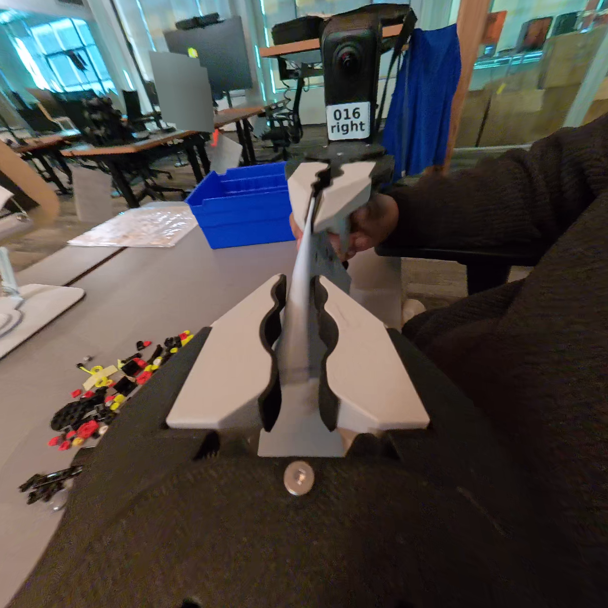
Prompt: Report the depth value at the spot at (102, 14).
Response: 4.867 m

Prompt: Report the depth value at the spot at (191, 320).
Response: 0.367 m

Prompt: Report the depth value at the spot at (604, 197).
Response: 0.187 m

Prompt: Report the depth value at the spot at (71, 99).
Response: 2.154 m

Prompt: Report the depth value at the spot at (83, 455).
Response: 0.235 m

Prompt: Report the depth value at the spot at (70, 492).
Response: 0.214 m

